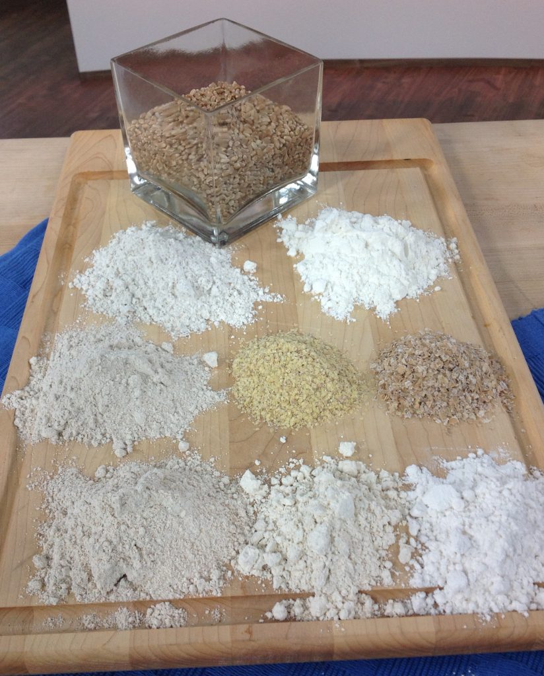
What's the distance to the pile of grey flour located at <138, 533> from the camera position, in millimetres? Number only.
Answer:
552
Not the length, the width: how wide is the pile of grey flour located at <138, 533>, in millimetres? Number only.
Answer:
114
